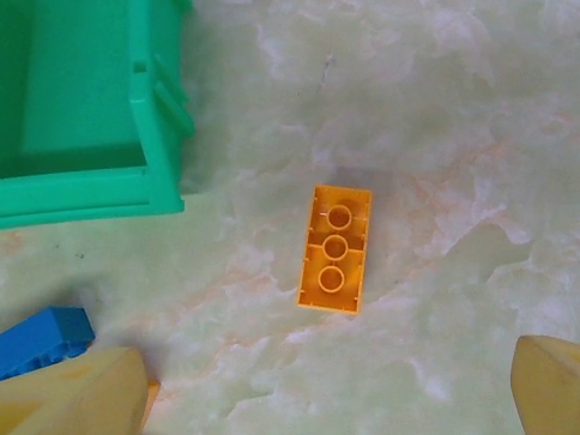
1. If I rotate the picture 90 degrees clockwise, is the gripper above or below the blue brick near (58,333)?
Below.
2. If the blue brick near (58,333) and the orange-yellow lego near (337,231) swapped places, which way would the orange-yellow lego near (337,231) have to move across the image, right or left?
Left.
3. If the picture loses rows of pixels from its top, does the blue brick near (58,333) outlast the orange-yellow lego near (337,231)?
Yes.
